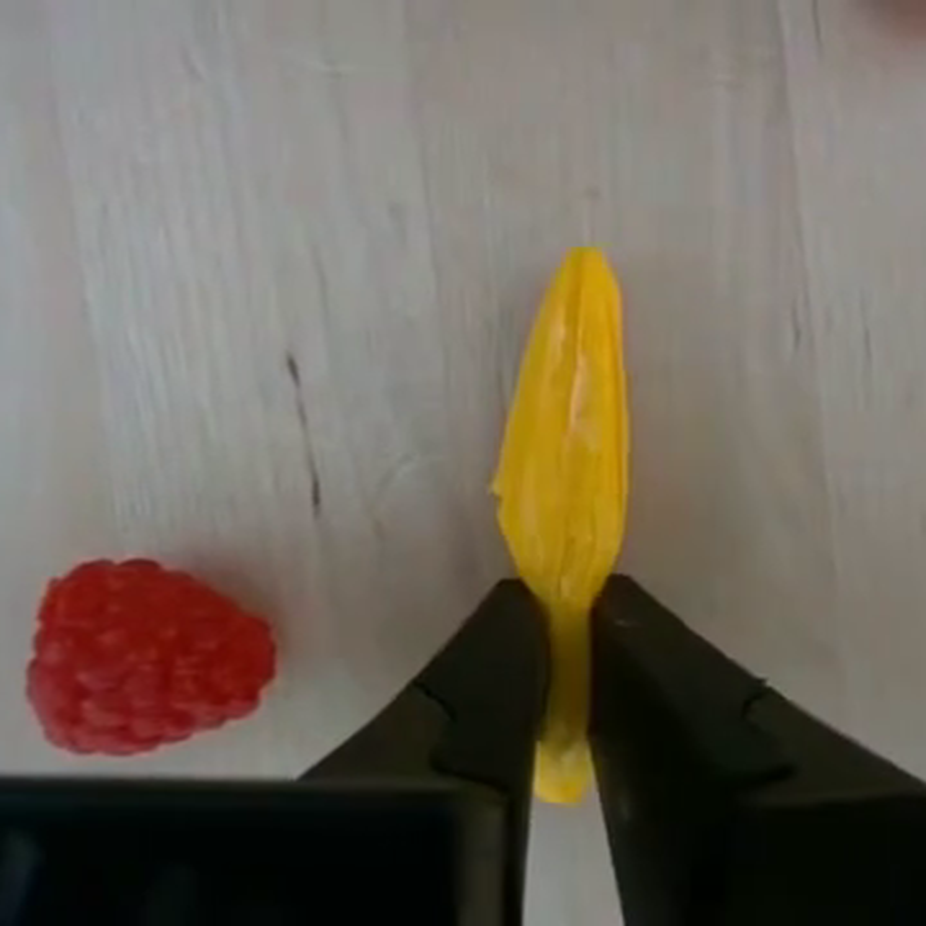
Question: What's the actual width across the berry? Answer in a sentence.
Answer: Edge to edge, the berry spans 24mm.

Question: distance from camera to the berry? Answer in a sentence.
Answer: Looking through the camera, the berry is about 88mm away.

Question: If I'm looking through this camera, how far away is the yellow banana? Answer in a sentence.
Answer: The z-distance from the camera to the yellow banana is 93mm.

Question: Report the point-to-point distance between the berry at [150, 670] and the yellow banana at [562, 472]. Answer in a sentence.
Answer: The actual distance between the berry at [150, 670] and the yellow banana at [562, 472] is close to 49mm.

